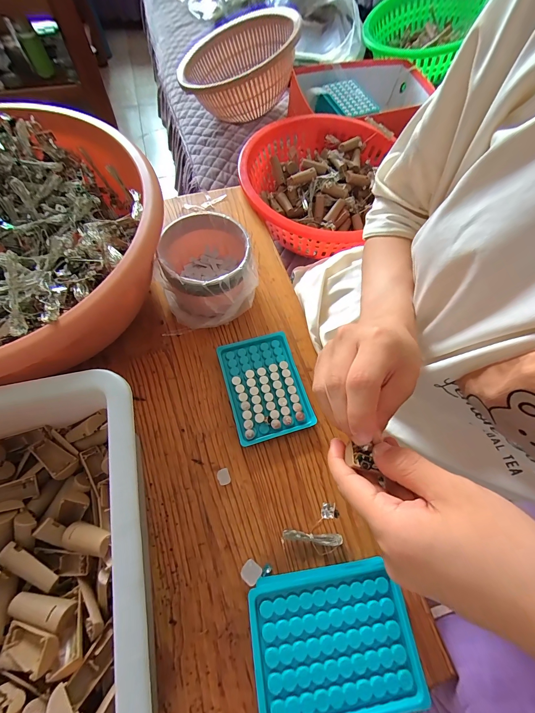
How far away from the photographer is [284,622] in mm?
245

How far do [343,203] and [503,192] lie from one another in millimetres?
437

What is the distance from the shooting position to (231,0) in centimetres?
104.0

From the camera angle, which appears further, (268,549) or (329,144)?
(329,144)

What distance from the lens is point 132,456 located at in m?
0.243

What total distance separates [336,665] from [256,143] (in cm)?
73.2

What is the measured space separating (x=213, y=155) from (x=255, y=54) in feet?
1.159

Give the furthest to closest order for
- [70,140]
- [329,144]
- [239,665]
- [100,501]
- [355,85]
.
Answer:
[355,85] > [329,144] > [70,140] > [239,665] > [100,501]

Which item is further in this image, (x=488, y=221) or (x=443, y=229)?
(x=443, y=229)

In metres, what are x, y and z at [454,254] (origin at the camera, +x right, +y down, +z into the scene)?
(0.134, -0.073, 0.209)

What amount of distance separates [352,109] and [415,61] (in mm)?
260

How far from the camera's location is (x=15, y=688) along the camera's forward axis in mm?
197

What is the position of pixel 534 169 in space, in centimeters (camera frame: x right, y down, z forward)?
(15.2, -10.6, 16.6)

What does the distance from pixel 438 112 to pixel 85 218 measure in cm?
36.1

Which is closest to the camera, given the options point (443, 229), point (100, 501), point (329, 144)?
point (443, 229)

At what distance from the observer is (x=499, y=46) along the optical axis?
17.9cm

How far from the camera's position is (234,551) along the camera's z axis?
308 millimetres

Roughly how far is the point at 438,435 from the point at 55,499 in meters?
0.358

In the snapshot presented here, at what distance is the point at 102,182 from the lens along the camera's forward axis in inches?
15.45

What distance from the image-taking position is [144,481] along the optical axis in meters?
0.330

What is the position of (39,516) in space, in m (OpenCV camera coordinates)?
(-0.200, 0.141, 0.256)

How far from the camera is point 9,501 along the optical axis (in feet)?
0.811
